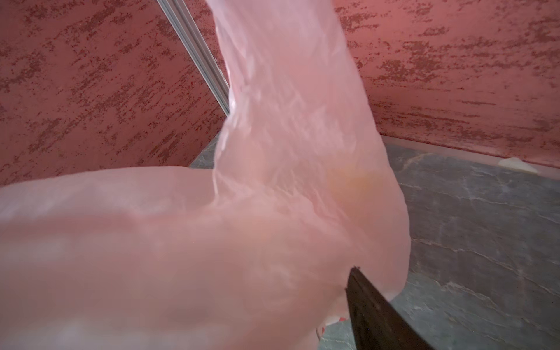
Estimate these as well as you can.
Depth reading at point 505,211 in cm? Format: JSON
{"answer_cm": 22.9}

Identify whichever of point 417,289 and point 73,19 lies farther from the camera. Format: JSON
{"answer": "point 73,19"}

How far does the camera sit from point 376,85 in cm? Format: JSON
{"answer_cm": 30.1}

Which one is closer up, point 397,139 or point 494,47? Format: JSON
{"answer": "point 494,47"}

From the camera, how far is point 406,149 in cm? Format: JSON
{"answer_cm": 31.4}

What's the distance between point 406,149 and point 494,47 in cm? Format: JSON
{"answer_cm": 14.3}

